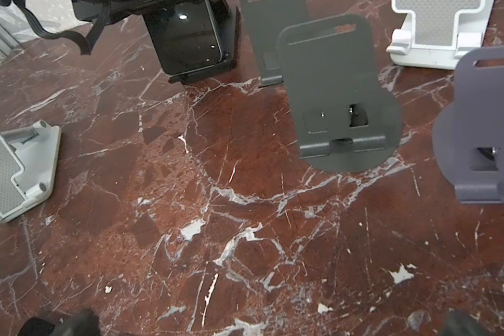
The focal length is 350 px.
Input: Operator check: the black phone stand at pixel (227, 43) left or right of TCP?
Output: Left
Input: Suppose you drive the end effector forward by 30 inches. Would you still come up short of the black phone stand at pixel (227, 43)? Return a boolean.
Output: False
